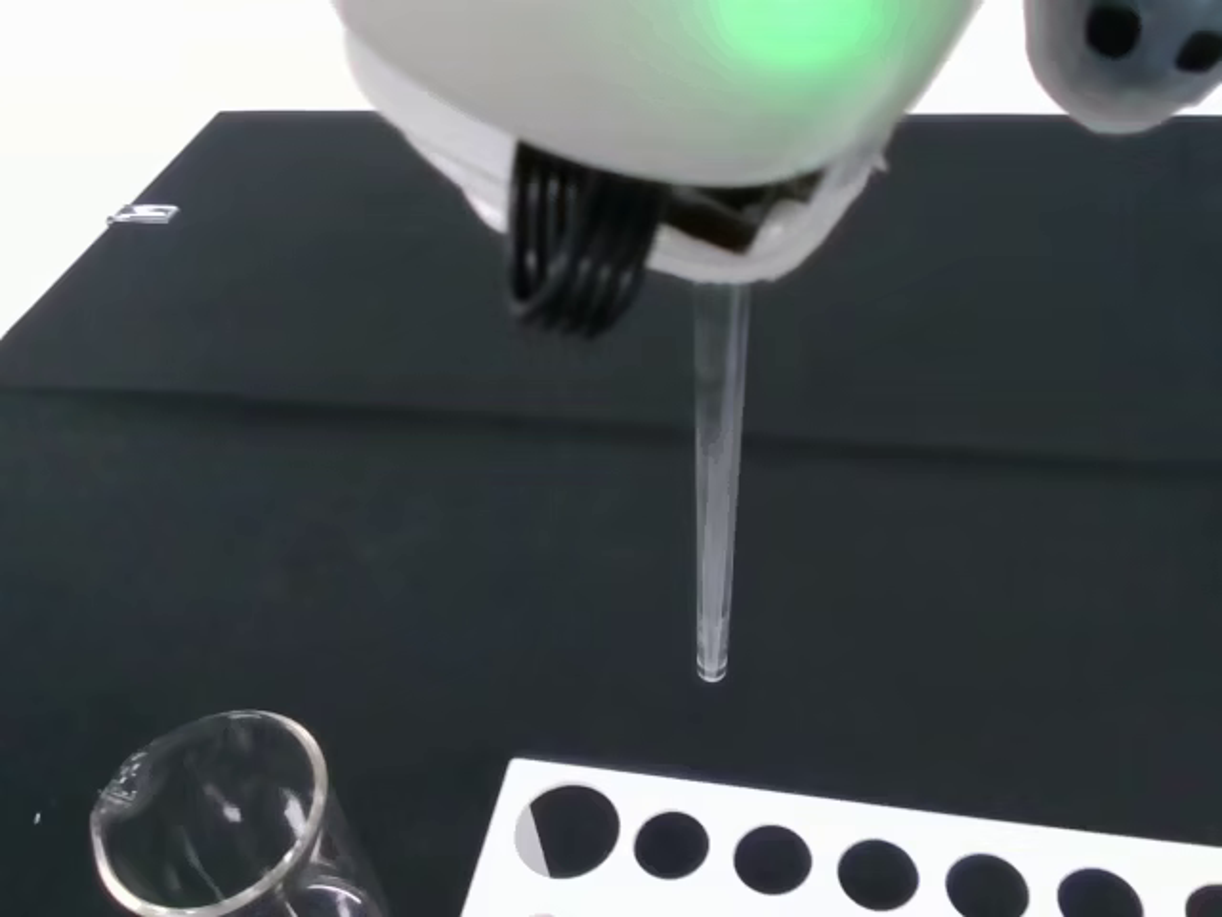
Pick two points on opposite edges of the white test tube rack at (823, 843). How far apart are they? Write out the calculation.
True size ≈ 18.6 cm
Edges: (485, 837), (1140, 837)
Size in the image = 1140 − 485 = 655 px
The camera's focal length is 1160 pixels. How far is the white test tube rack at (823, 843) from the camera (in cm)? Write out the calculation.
Distance from the camera = focal length × true size ÷ size in the image = 1160 × 18.6 ÷ 655 = 32.9 cm
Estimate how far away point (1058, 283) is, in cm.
65.9
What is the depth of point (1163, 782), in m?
0.431
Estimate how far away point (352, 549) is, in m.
0.556
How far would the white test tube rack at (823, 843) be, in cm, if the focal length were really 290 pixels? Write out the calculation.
Distance from the camera = focal length × true size ÷ size in the image = 290 × 18.6 ÷ 655 = 8.2 cm
